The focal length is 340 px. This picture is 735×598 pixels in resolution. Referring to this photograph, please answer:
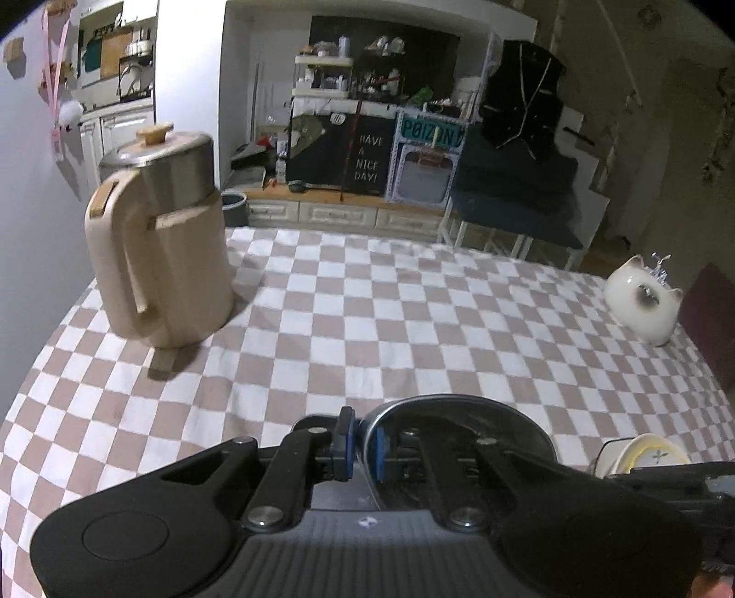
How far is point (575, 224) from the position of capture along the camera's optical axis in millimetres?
2017

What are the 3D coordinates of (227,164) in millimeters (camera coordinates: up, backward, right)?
(1099, -1878, -888)

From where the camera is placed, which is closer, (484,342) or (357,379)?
(357,379)

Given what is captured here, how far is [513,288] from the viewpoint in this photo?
538mm

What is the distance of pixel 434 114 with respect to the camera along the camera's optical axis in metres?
1.646

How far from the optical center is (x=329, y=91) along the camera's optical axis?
159.8 centimetres

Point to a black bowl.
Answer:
(465, 417)

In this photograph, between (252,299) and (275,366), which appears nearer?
(275,366)

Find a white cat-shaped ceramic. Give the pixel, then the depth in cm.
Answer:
[644,307], 48.1 cm

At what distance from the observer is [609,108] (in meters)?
1.436

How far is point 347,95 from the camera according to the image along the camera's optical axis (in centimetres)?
162.8

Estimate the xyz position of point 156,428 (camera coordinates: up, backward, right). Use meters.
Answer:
(-0.089, -0.278, -0.202)

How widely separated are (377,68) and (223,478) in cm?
217.7

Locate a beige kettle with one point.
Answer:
(166, 258)

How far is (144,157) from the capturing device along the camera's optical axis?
22.3 cm

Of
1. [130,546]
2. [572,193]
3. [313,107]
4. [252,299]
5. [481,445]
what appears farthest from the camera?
[572,193]

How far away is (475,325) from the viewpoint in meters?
0.457

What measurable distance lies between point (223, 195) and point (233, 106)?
1.972 feet

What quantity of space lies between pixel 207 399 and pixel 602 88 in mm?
2563

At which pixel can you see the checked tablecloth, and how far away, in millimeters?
(368, 323), 429 millimeters

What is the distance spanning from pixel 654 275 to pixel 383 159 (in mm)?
1744
